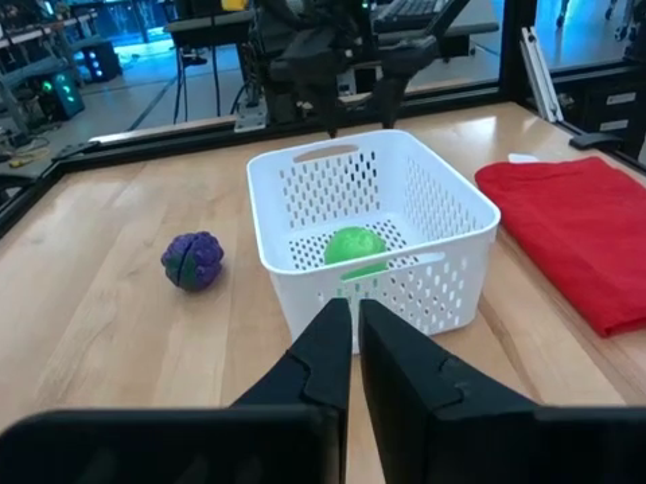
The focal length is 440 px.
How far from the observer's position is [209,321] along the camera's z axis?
34.1 cm

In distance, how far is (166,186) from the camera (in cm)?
57.6

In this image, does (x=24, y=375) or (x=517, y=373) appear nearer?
(x=517, y=373)

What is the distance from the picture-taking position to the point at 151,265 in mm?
420

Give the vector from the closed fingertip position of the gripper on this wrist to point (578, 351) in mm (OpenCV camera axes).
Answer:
(150, 48, 161)

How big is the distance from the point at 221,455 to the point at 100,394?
307mm

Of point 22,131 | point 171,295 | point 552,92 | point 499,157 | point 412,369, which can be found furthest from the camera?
point 22,131

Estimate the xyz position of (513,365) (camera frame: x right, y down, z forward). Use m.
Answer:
(0.118, 0.076, 0.269)

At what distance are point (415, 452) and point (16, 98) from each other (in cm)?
436.7

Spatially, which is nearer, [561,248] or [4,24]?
[561,248]

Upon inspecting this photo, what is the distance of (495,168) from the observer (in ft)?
1.432

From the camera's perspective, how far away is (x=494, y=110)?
641 millimetres

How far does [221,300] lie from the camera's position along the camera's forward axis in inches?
14.27

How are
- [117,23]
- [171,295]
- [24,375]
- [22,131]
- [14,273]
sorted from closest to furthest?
1. [24,375]
2. [171,295]
3. [14,273]
4. [22,131]
5. [117,23]

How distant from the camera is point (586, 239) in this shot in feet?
1.105

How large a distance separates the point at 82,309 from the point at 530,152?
0.501 metres

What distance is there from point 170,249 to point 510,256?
0.925 feet

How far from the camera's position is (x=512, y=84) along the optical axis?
65.3cm

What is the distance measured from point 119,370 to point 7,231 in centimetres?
33.8

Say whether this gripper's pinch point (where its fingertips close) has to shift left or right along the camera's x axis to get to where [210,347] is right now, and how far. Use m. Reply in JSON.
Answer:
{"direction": "left", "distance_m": 0.091}

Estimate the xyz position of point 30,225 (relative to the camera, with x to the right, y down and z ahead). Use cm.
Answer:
(-36.2, -2.1, 53.0)

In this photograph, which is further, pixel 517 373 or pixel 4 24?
pixel 4 24

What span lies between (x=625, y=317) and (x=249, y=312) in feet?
0.850

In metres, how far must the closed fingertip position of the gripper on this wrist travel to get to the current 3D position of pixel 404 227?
0.300

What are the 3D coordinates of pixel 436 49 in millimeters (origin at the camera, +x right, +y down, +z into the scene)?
(108, -184, 416)

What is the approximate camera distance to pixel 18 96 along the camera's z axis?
346.1 cm

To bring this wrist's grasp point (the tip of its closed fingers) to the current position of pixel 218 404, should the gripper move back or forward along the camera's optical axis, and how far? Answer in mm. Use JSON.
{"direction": "forward", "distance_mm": 165}
